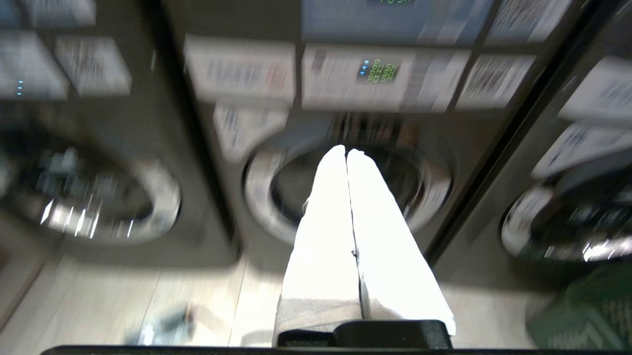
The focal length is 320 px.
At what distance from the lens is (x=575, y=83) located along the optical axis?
1.915 feet

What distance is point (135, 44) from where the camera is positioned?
1.833 ft

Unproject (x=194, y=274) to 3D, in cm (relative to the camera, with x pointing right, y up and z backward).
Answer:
(-48.2, -37.0, -127.9)

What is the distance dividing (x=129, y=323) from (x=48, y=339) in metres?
0.268

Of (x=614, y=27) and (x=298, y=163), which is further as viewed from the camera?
(x=298, y=163)

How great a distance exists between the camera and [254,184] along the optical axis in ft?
2.694

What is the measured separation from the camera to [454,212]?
983 mm

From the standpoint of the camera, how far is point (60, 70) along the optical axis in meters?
0.576

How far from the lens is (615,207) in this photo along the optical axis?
83.6 centimetres

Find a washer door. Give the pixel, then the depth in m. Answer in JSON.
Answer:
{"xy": [296, 187], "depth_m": 0.839}

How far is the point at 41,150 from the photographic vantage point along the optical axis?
2.482ft

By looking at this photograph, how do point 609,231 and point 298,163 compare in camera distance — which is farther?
point 609,231

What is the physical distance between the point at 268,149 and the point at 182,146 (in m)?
0.208

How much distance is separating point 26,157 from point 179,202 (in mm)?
358

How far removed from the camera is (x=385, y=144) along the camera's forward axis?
713mm

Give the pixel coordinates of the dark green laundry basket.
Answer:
[582,316]

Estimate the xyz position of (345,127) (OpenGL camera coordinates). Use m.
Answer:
(0.059, 0.109, -0.667)

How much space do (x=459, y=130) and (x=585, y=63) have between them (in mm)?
227

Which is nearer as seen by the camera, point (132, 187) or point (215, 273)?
point (132, 187)
